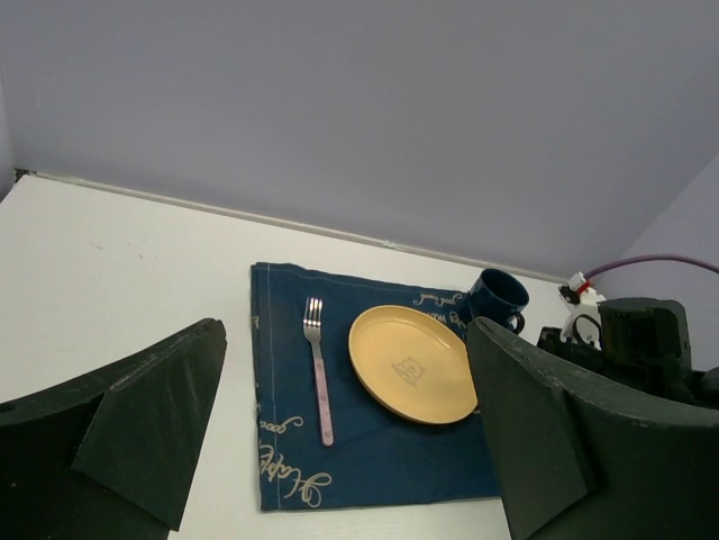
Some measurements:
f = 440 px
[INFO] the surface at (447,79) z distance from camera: 0.68 metres
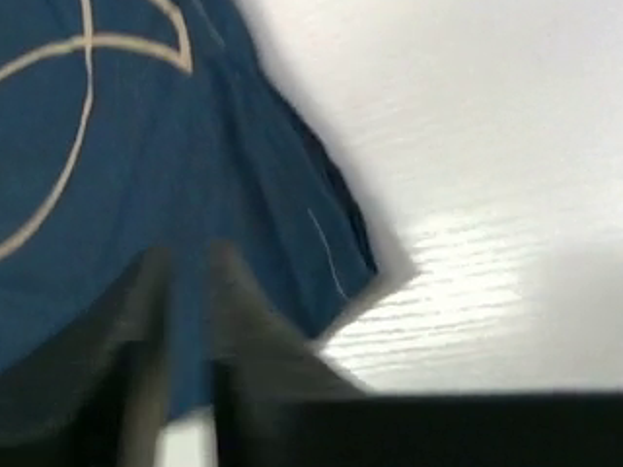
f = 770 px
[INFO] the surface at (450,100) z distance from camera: 0.28 metres
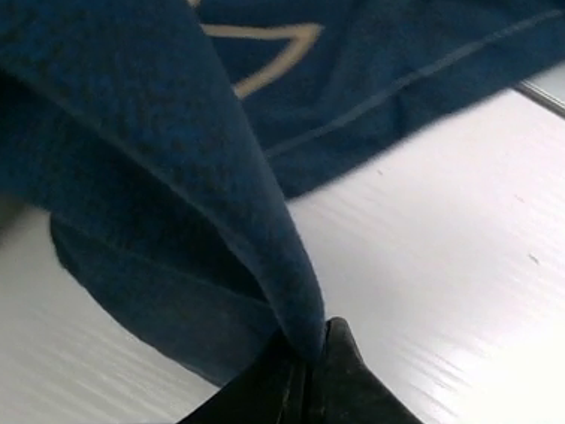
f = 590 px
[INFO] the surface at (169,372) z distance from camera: 0.19 metres
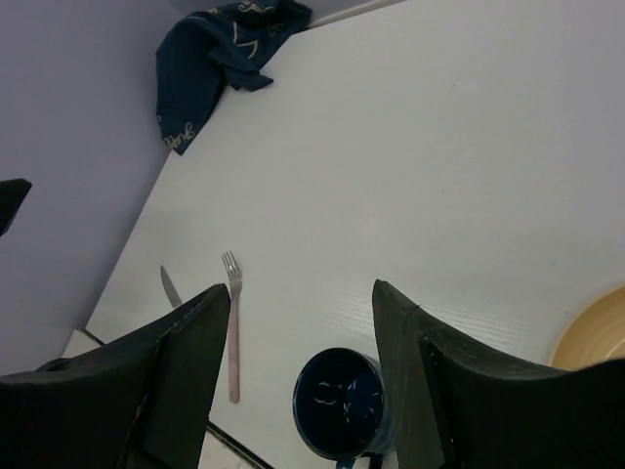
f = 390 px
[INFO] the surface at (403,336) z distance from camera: 0.10 metres
